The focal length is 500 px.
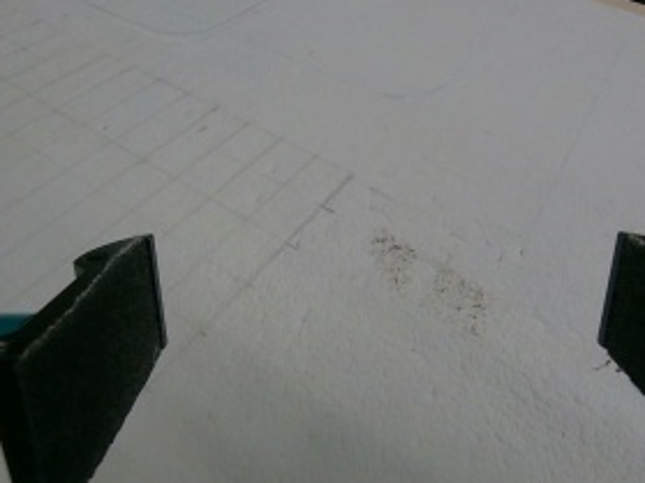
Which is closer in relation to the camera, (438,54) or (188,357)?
(188,357)

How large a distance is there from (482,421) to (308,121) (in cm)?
15.2

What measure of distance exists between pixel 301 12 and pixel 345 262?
195mm

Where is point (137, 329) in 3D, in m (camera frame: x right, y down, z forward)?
(-0.033, 0.016, 0.090)

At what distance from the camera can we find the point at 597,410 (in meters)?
0.155

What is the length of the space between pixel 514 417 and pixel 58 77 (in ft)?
0.837

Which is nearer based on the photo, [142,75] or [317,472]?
[317,472]

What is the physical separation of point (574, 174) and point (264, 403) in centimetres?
17.0

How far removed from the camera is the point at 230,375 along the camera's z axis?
155 mm

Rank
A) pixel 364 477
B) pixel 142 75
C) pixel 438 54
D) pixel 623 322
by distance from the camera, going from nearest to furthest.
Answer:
pixel 623 322, pixel 364 477, pixel 142 75, pixel 438 54

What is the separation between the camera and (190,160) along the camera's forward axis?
0.711ft

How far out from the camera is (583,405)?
155mm

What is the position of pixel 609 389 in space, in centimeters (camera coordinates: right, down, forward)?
(9.2, 4.8, 15.9)

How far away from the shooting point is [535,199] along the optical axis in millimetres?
213

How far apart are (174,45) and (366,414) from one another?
8.90 inches

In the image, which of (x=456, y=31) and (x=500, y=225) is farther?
(x=456, y=31)

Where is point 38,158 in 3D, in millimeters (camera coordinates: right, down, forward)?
(-121, -35, 213)

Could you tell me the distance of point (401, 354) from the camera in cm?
16.3

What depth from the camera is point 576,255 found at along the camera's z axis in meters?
0.194

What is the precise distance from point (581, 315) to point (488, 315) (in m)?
0.034

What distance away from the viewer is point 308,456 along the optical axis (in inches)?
5.56

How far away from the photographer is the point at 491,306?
17.7cm

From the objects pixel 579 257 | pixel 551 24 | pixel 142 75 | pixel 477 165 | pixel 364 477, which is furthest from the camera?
pixel 551 24
